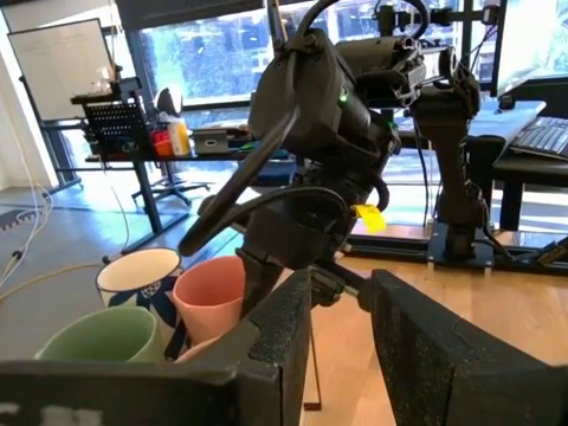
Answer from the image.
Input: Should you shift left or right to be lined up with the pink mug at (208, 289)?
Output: left
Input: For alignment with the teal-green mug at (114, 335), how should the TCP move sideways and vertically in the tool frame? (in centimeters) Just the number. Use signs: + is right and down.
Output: [-17.7, 15.8]
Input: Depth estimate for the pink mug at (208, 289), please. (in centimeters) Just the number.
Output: 39.4
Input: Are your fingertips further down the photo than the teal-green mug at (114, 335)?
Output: no
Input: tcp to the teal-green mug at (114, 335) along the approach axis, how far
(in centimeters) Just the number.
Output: 18.3
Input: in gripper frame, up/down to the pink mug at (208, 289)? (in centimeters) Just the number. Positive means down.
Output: 14.9
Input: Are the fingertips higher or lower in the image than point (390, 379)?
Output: higher
